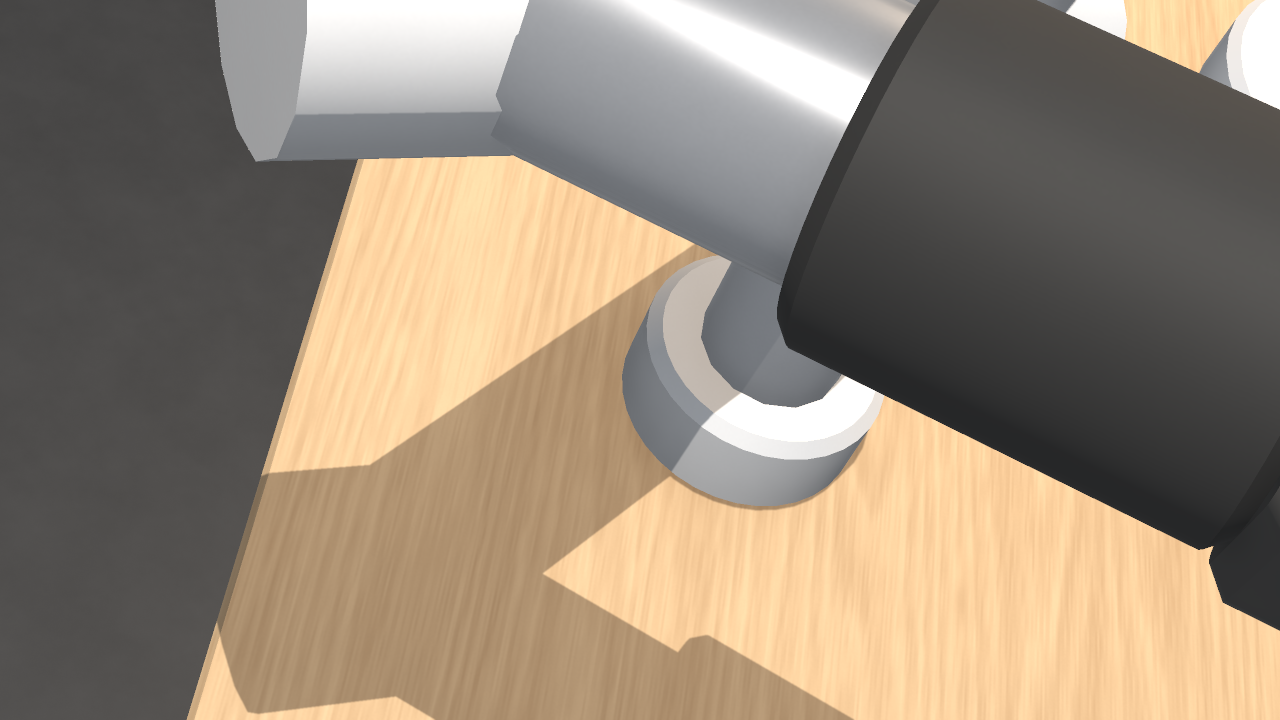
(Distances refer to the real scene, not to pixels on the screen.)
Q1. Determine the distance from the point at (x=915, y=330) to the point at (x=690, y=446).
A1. Best guess: 360mm.

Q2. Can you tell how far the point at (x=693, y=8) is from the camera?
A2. I'd say 307mm.

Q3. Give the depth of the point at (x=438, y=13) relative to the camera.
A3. The point at (x=438, y=13) sits about 305mm away.

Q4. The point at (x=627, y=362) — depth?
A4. 681mm from the camera.

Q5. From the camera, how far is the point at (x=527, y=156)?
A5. Roughly 329mm.

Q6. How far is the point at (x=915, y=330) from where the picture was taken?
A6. Roughly 298mm from the viewpoint.

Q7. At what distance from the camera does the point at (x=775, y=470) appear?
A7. 654mm or so.

